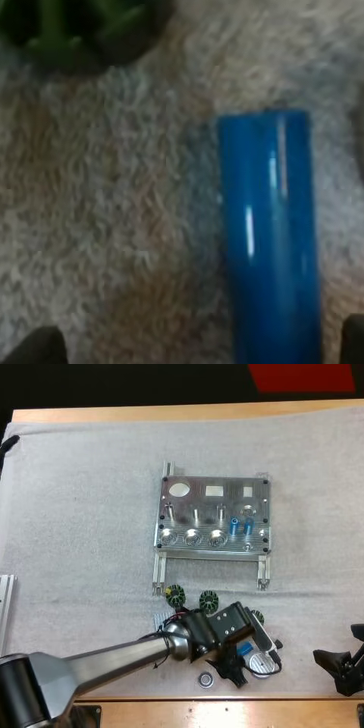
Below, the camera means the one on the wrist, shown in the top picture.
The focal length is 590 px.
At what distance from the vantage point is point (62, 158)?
11.7 centimetres

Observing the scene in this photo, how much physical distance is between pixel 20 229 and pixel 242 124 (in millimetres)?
49

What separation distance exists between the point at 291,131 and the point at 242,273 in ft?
0.090

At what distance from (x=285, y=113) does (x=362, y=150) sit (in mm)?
22

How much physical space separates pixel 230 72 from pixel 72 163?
3.7 centimetres

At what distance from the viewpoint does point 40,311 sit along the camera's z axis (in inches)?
4.71

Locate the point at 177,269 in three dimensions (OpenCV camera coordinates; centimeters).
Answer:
(-0.1, 1.8, 12.1)

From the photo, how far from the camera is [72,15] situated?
8.3 cm

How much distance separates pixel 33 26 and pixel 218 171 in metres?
0.049

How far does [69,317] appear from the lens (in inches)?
4.73

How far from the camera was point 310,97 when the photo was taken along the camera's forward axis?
4.69 inches

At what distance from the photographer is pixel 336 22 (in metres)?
0.118

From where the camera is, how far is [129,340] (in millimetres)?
122

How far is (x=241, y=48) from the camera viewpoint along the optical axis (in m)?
0.118

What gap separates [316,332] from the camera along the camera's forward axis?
0.108m

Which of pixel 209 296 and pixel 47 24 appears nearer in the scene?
pixel 47 24

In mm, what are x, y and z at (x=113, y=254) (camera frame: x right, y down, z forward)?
(-14, 15, 120)

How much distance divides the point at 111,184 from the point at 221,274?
0.029m

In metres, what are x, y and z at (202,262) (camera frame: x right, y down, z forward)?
(0.004, 0.017, 0.121)

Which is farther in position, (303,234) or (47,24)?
(303,234)

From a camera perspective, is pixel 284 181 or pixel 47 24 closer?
pixel 47 24
